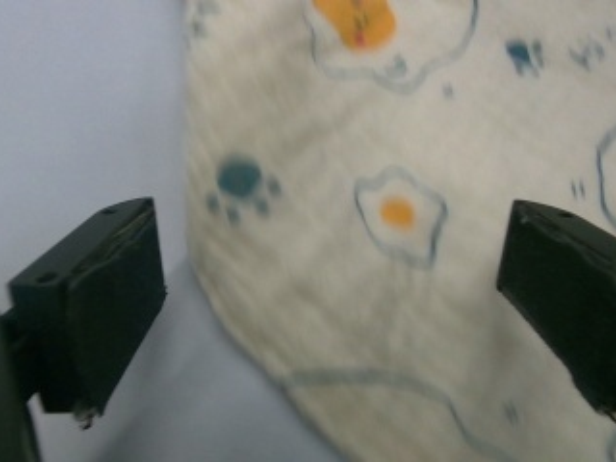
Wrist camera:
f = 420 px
Euclidean the cloth at column 436, row 145–pixel column 484, row 64 (centimetres): 4.1
pixel column 615, row 316–pixel column 60, row 359 distance (centimetres): 8.8
depth reading for pixel column 330, row 191 (centimetres): 12.6
